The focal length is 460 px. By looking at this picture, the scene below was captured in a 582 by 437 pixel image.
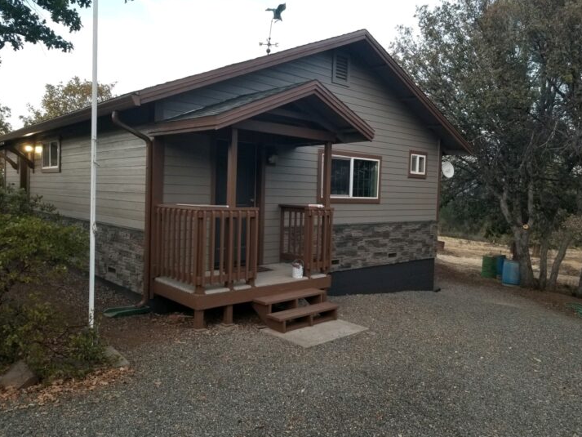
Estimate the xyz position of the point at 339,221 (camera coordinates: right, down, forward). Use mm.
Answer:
(900, 61, 8593)

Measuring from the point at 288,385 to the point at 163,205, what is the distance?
301 centimetres

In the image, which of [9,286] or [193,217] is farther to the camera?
[193,217]

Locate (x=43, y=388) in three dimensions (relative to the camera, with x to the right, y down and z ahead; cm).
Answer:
(-198, 136, 367)

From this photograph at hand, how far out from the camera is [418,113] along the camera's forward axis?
392 inches

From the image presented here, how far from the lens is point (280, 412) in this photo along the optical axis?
11.6 feet

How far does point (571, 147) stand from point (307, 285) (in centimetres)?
733

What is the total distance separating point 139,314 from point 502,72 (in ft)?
30.1

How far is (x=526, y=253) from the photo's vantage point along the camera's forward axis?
41.0 feet

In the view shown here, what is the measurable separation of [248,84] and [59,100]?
819 inches

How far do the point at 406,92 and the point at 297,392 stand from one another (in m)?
7.18

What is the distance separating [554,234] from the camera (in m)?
11.8

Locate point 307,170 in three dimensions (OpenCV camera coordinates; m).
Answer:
(0.29, -0.85, 8.07)

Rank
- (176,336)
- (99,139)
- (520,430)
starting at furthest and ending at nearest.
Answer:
(99,139) > (176,336) > (520,430)

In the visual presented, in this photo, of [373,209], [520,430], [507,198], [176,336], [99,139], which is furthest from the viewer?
[507,198]

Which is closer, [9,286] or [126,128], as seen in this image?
[9,286]

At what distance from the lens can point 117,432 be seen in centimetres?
312

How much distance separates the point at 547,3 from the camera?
973 cm

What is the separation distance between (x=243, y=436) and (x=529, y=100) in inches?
394

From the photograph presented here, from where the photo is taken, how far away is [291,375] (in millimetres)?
4272

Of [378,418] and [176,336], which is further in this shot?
[176,336]

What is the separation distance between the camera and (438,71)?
1209 cm

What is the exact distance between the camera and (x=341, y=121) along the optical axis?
661cm
